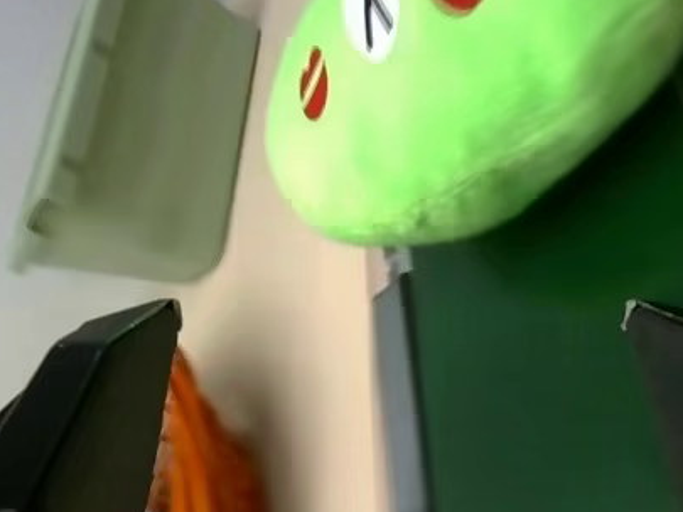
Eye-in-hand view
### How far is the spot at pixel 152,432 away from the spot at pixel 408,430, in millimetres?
~94 millimetres

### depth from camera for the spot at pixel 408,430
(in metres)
Depth: 0.169 metres.

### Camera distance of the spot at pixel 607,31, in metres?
I'd estimate 0.109 metres.

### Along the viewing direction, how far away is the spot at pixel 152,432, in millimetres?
That's 88 millimetres.

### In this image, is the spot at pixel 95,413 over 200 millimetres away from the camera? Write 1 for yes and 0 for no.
0

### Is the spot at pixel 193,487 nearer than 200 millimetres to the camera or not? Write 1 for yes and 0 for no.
0

